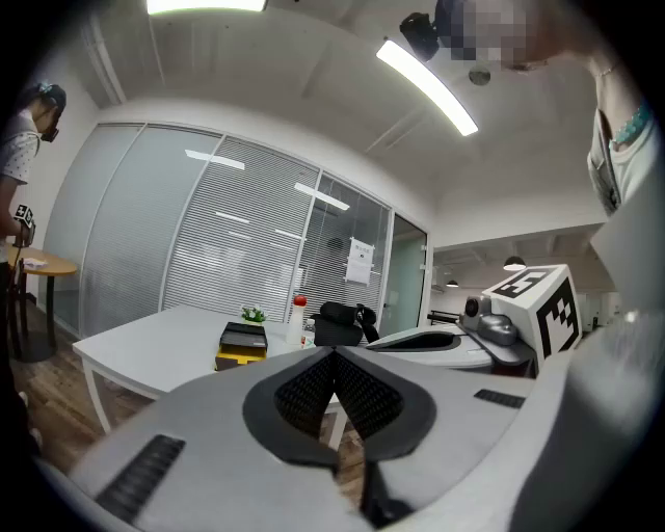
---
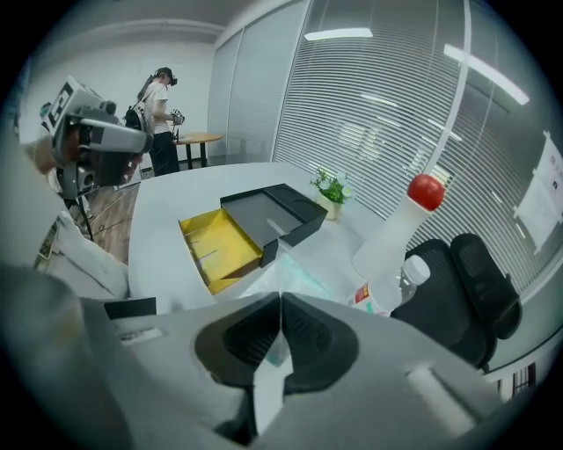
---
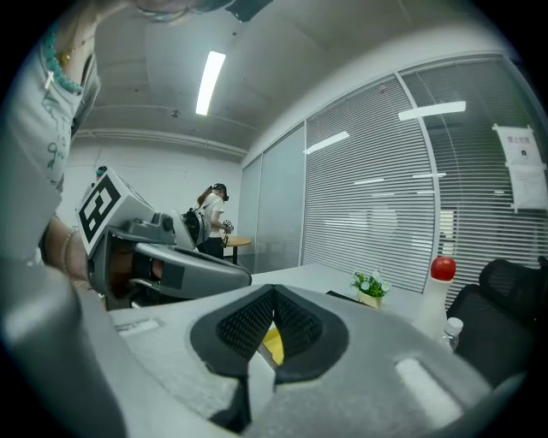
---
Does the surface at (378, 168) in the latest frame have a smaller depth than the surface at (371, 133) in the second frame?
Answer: no
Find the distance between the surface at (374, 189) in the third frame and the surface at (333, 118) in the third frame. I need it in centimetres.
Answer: 87.6 centimeters
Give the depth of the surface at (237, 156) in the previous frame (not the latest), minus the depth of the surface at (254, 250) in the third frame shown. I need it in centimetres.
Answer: -68.9 centimeters
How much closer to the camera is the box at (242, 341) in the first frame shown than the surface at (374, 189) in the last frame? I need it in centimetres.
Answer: 19.1 centimeters
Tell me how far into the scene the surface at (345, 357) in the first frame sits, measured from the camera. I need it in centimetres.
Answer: 9.4 centimeters
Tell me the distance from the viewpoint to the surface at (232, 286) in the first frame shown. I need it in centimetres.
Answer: 118.5 centimeters
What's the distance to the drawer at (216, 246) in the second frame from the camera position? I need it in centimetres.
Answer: 30.6 centimeters
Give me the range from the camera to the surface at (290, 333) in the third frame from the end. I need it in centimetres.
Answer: 88.1 centimeters
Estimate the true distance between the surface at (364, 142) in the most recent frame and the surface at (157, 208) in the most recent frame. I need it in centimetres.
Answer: 378.8 centimeters
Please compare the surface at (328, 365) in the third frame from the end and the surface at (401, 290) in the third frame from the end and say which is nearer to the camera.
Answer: the surface at (328, 365) in the third frame from the end
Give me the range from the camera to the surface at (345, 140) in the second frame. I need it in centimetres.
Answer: 68.6 centimeters
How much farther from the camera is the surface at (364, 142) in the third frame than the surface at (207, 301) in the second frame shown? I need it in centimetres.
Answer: 61.0 centimeters
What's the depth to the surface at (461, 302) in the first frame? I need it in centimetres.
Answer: 383.4 centimeters
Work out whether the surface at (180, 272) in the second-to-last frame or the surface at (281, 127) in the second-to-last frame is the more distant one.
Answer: the surface at (281, 127) in the second-to-last frame
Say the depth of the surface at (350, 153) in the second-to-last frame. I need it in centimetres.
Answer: 69.7 centimeters
